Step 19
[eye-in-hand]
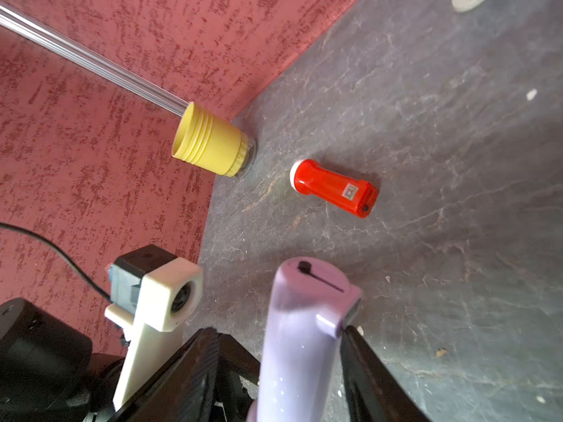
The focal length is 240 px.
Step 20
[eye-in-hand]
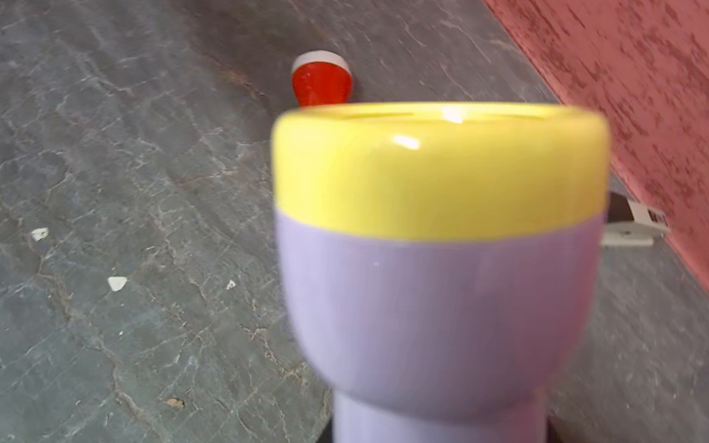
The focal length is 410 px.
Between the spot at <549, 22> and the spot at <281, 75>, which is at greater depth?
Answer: In terms of distance to the camera, between the spot at <549, 22> and the spot at <281, 75> the larger belongs to the spot at <549, 22>.
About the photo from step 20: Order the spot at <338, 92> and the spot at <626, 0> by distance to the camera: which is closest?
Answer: Of the spot at <338, 92> and the spot at <626, 0>, the camera is closer to the spot at <338, 92>.
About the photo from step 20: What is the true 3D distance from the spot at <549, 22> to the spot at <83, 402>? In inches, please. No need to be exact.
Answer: The vector from the spot at <549, 22> to the spot at <83, 402> has a length of 22 inches.
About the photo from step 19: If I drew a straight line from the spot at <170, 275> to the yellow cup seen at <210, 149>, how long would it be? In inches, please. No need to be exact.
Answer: The 3D distance between the spot at <170, 275> and the yellow cup seen at <210, 149> comes to 15 inches.
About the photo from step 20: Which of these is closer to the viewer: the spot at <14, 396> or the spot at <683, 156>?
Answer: The spot at <14, 396> and the spot at <683, 156> differ in depth, and the closer of them is the spot at <14, 396>.
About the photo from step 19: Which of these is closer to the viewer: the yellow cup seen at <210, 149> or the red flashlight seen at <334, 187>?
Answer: Checking the yellow cup seen at <210, 149> against the red flashlight seen at <334, 187>, the one with less depth is the red flashlight.
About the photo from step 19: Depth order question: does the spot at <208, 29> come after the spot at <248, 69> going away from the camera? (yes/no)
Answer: No.
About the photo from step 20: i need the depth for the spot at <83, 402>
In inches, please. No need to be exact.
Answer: From where the picture was taken, the spot at <83, 402> is about 10 inches away.
